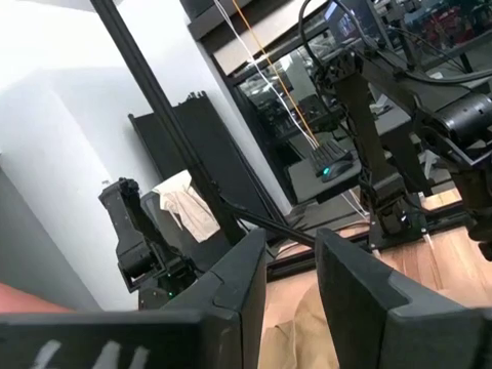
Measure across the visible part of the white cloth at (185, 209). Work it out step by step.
True span: about 43.6 cm
Endpoints: (168, 178), (203, 240)
Span in the image = sqrt((203 - 168)^2 + (240 - 178)^2) = 71 px
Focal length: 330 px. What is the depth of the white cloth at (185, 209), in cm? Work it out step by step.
Depth = focal length * true span / span in the image = 330 * 43.6 / 71 = 202.6 cm
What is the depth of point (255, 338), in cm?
7.9
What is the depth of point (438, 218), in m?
0.695
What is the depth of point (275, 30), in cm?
334.9
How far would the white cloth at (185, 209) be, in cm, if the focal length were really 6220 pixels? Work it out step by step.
Depth = focal length * true span / span in the image = 6220 * 43.6 / 71 = 3819.6 cm
